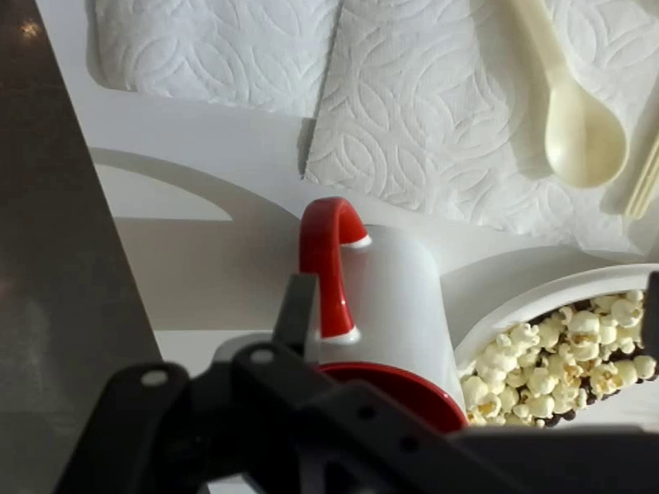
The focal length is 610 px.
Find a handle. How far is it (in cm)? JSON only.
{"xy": [331, 225], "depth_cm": 22.6}
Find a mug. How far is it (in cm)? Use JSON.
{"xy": [386, 349], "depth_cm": 22.7}
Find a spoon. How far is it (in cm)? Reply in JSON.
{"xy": [585, 136], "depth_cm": 27.5}
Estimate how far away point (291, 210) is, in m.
0.311
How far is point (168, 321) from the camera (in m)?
0.356
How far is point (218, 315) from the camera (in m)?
0.351
